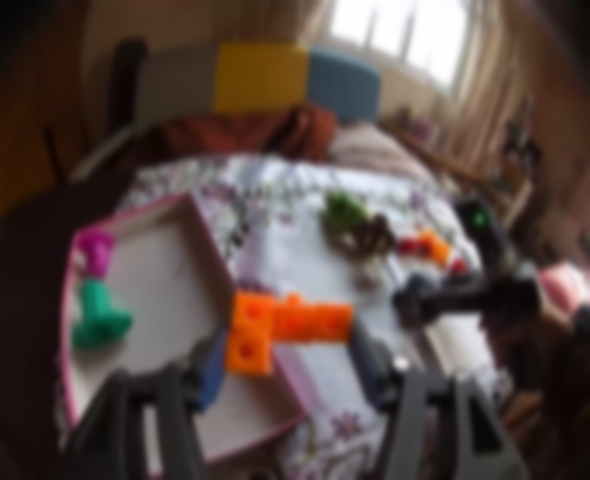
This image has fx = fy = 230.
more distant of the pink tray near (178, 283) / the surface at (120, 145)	the surface at (120, 145)
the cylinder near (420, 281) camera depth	23.8 centimeters
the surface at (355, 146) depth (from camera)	64.9 centimeters
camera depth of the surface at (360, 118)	86.4 centimeters
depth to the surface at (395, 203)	42.4 centimeters
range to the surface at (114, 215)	27.8 centimeters
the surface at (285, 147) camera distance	62.6 centimeters
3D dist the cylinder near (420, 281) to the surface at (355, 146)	56.8 centimeters
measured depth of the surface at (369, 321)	22.6 centimeters
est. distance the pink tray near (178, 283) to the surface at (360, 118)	102.8 centimeters
